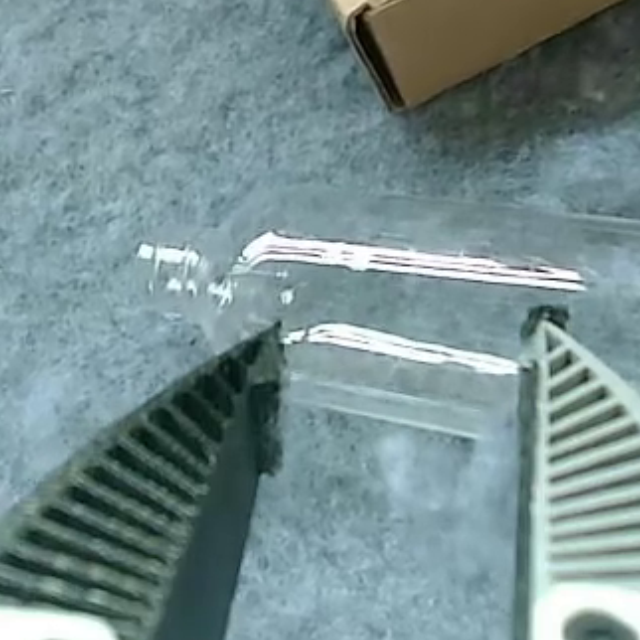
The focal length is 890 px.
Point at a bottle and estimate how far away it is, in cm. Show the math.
Pixel: (400, 299)
Endpoints: (427, 428), (461, 204)
Size in the image = sqrt((461 - 427)^2 + (428 - 204)^2) = 227 px
True size ≈ 4.7 cm
Distance = focal length * true size / size in the image = 890 * 4.7 / 227 = 18.4 cm
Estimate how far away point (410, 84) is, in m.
0.19
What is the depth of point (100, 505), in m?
0.10
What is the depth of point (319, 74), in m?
0.21
